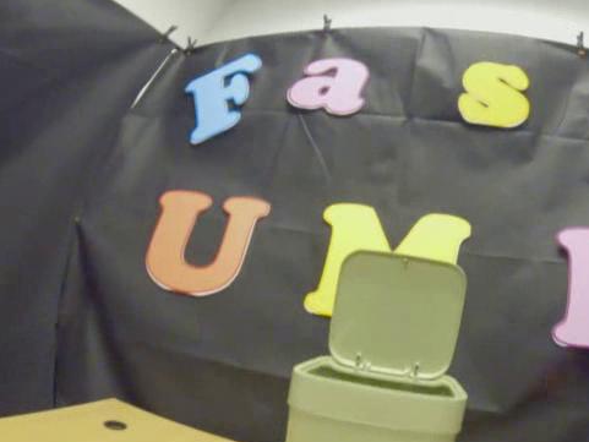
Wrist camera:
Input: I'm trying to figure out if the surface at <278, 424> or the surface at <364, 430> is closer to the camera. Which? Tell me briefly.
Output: Going with the surface at <364, 430>.
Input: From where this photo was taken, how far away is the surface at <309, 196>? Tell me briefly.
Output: Roughly 97.7cm.
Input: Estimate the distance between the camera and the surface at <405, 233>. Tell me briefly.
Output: Approximately 86.7cm.
